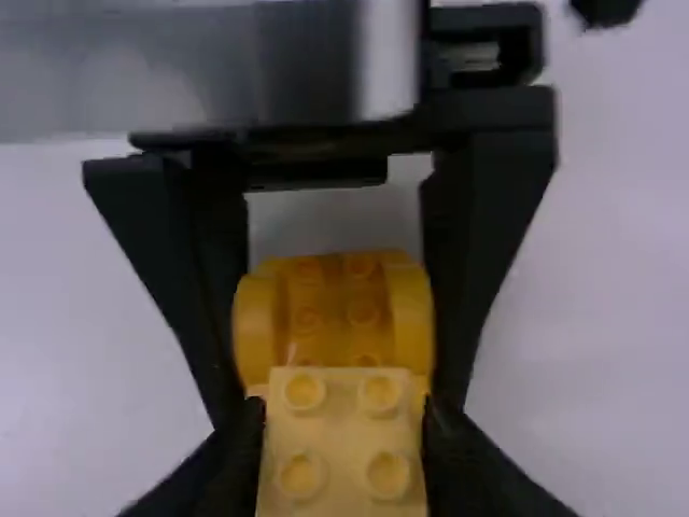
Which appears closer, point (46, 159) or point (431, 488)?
point (431, 488)

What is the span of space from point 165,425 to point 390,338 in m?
0.078

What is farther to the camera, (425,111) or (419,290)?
(419,290)

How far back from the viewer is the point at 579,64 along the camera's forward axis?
212mm

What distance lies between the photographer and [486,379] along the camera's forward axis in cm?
13.5

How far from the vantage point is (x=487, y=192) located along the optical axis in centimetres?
9.3

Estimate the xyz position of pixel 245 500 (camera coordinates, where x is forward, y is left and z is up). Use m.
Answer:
(0.077, 0.018, -0.043)

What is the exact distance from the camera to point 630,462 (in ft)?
0.396

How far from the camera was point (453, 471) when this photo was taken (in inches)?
2.76

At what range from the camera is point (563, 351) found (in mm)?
138

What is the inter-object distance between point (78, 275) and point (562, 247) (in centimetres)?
18.8

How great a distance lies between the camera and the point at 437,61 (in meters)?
0.091

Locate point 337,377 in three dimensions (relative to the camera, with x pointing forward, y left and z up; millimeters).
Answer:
(94, 2, -25)

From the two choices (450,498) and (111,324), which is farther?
(111,324)

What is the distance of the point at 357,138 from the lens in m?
0.099

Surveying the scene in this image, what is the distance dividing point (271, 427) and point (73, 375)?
9.6 cm

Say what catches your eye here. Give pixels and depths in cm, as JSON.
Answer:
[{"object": "pale yellow block", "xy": [341, 431], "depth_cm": 8.8}]

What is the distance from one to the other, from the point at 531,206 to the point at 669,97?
0.163 metres
